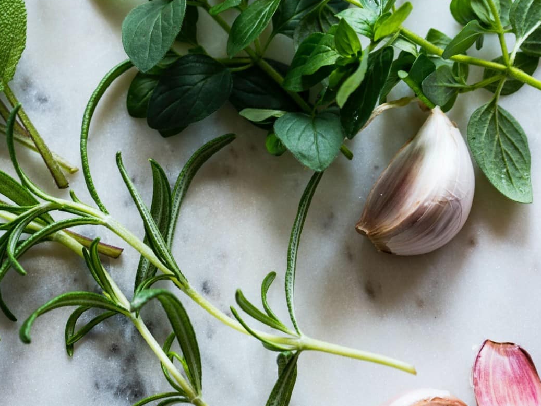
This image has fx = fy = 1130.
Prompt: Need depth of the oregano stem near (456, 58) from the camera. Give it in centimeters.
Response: 23.7 cm.

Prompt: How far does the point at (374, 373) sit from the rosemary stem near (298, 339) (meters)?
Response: Roughly 0.025 m in a straight line.

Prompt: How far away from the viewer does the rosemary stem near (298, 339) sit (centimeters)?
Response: The depth is 23.3 cm.

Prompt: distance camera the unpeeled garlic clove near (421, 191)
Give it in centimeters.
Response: 23.8 cm or so.

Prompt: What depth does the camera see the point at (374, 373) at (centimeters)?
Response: About 24.7 cm from the camera.

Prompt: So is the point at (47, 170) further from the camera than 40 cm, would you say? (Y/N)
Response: N

